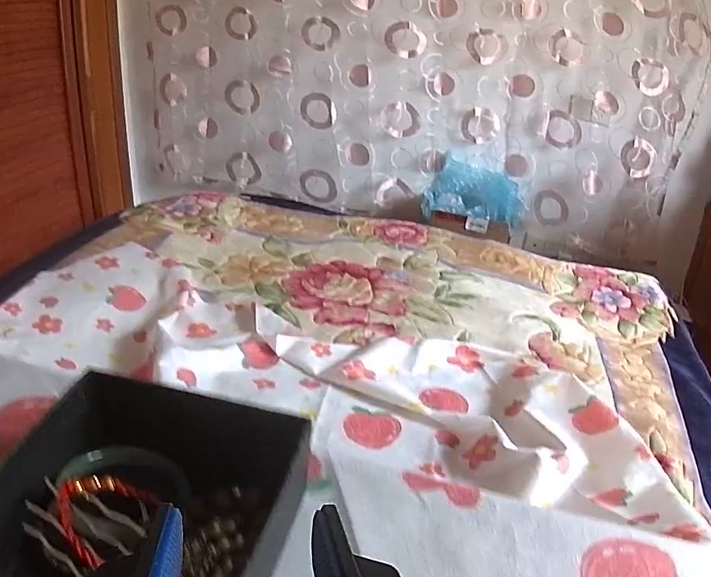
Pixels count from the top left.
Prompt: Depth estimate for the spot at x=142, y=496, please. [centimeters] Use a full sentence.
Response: From the viewpoint of this photo, the spot at x=142, y=496 is 21.2 centimeters away.

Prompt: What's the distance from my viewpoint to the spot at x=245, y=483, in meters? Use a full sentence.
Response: The spot at x=245, y=483 has a depth from the camera of 0.235 meters.

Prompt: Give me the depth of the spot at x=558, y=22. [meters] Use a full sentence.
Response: The z-distance from the camera to the spot at x=558, y=22 is 1.589 meters.

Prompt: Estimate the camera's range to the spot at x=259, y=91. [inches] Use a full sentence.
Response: Measured from the camera, the spot at x=259, y=91 is 76.5 inches away.

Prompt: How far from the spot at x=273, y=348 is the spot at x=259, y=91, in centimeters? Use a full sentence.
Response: The spot at x=273, y=348 lies at a distance from the spot at x=259, y=91 of about 146.3 centimeters.

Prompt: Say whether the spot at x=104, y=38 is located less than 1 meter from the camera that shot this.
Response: Nope

